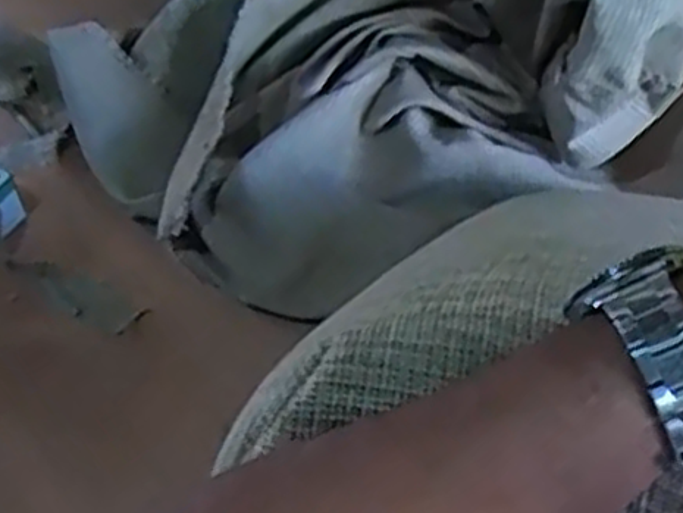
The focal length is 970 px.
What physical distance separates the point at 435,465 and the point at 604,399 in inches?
1.93

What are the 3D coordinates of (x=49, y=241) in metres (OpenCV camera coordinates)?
(-0.273, -0.013, 0.900)

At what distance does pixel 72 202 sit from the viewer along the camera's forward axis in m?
0.923

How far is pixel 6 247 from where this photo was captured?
0.904 m

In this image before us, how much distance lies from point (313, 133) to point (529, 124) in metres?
0.188

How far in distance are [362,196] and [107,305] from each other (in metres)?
0.243

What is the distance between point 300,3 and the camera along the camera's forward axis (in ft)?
3.060

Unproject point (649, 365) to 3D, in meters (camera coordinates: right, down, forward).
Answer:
(0.083, 0.029, 0.260)

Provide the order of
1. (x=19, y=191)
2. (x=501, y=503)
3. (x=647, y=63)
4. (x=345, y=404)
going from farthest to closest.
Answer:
(x=19, y=191), (x=647, y=63), (x=345, y=404), (x=501, y=503)

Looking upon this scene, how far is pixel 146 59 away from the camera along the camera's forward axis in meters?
0.957

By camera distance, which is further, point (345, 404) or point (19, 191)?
point (19, 191)

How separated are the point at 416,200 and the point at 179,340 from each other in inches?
9.42

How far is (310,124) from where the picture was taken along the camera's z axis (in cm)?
85.0

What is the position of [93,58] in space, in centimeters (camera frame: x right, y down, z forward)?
(-24.8, -19.6, 98.0)

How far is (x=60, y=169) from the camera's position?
0.953 metres

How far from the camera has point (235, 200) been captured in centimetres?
85.5

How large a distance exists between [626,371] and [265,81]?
0.717 meters

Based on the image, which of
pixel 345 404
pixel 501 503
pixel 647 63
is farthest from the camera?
pixel 647 63

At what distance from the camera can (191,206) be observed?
84.8 centimetres

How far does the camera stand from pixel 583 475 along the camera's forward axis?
263 mm

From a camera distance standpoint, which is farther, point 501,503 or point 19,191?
point 19,191

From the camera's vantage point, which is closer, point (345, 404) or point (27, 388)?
point (345, 404)

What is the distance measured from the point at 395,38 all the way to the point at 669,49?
228 millimetres
